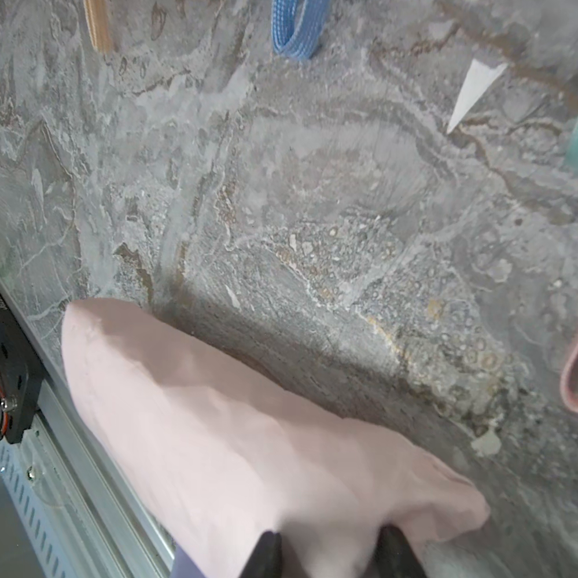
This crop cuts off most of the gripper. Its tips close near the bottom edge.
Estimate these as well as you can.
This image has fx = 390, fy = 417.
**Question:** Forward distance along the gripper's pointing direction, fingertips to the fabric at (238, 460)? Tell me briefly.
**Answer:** 1.6 centimetres in the pointing direction.

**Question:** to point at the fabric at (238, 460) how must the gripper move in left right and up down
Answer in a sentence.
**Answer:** Move 2.7 centimetres left and 1.2 centimetres up to align with the fabric at (238, 460).

